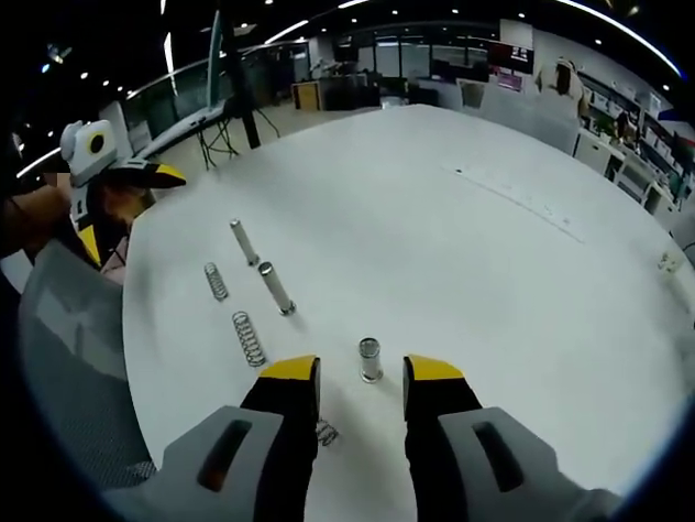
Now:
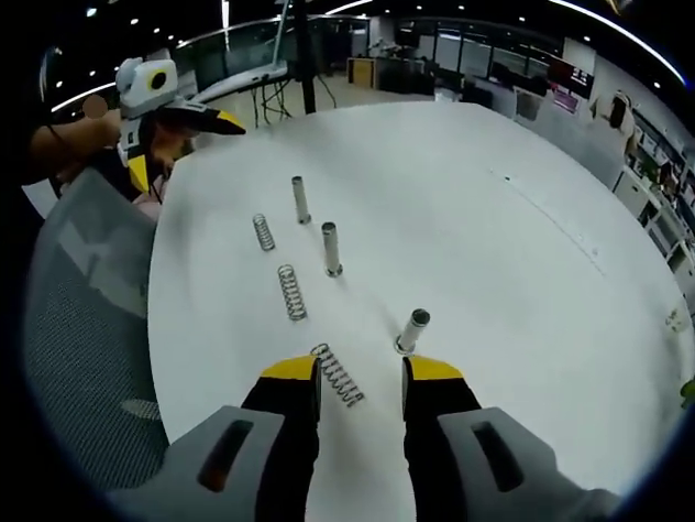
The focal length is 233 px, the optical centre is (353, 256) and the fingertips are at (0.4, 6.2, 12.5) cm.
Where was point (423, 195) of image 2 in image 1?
[372, 210]
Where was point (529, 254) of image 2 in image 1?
[495, 244]
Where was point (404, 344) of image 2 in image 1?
[369, 373]
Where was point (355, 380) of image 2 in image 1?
[326, 419]
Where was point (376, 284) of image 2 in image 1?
[331, 315]
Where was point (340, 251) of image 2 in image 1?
[285, 289]
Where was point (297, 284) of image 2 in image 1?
[253, 330]
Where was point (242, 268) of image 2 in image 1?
[201, 321]
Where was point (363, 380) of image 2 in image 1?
[334, 418]
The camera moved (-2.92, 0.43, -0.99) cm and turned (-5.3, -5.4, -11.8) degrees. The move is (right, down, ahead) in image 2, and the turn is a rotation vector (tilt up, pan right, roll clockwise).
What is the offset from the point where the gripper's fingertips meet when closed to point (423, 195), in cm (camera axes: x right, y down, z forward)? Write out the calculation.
In image 1: (372, 210)
Lens distortion: too large to triangulate
Depth by eye ≈ 30.2 cm
Right of the camera ≈ 9.6 cm
Down from the camera ≈ -8.4 cm
From the fingertips = (right, down, depth) − fingertips = (9.6, -8.4, 30.2) − (0.4, 6.2, 12.5) = (9.2, -14.6, 17.7) cm
If I closed now, would that point be between the fingertips? no
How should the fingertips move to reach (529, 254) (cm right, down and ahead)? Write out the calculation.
In image 1: (495, 244)
Lens distortion: too large to triangulate
Depth by eye ≈ 23.3 cm
Right of the camera ≈ 22.2 cm
Down from the camera ≈ -0.2 cm
From the fingertips = (right, down, depth) − fingertips = (22.2, -0.2, 23.3) − (0.4, 6.2, 12.5) = (21.8, -6.4, 10.8) cm
If I closed now, would that point be between the fingertips? no
